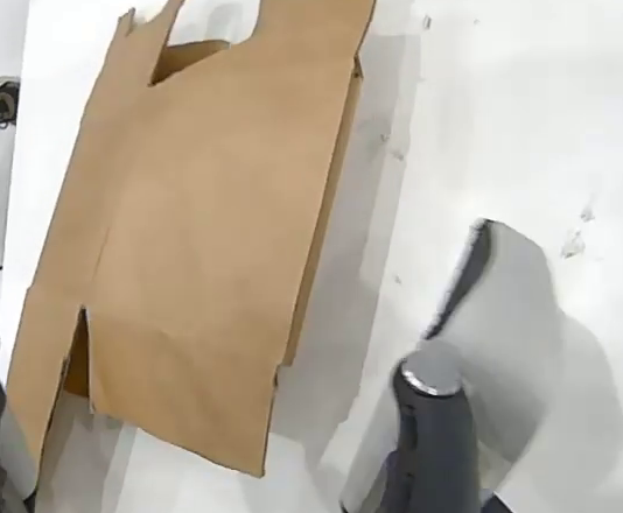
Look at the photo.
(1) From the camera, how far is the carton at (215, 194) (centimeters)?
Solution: Around 16cm.
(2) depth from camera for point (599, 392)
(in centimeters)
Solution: Around 14cm.
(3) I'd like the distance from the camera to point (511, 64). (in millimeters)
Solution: Around 168mm.
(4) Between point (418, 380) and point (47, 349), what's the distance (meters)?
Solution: Around 0.15m.
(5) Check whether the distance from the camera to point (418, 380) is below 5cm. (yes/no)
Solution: No.
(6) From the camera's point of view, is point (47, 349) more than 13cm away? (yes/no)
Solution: Yes.
